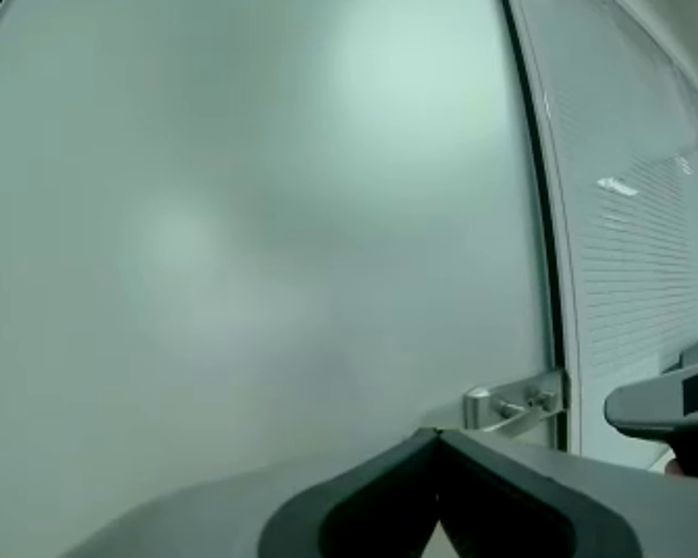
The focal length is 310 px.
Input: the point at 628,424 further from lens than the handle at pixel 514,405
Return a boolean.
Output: false
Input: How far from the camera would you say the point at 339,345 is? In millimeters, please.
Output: roughly 342 millimeters
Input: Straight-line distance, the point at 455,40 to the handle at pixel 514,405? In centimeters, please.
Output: roughly 60.7 centimeters
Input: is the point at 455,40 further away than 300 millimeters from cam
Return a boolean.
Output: true
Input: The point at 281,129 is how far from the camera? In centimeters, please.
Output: roughly 35.3 centimeters
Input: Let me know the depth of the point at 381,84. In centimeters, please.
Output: roughly 39.5 centimeters
